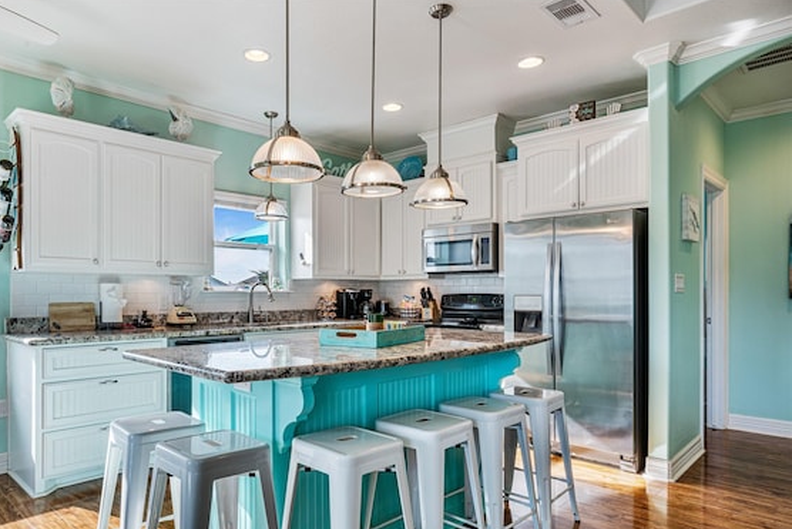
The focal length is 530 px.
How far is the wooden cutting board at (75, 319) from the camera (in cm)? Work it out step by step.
Opposite edges: (48, 317), (97, 317)
Real size ≈ 34.3 cm
Size in the image = 97 - 48 = 49 px
Depth = focal length × real size / size in the image = 530 × 34.3 / 49 = 371.0 cm
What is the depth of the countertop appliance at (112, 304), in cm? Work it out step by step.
Opposite edges: (112, 282), (112, 326)
Real size ≈ 32.5 cm
Size in the image = 326 - 282 = 44 px
Depth = focal length × real size / size in the image = 530 × 32.5 / 44 = 391.5 cm
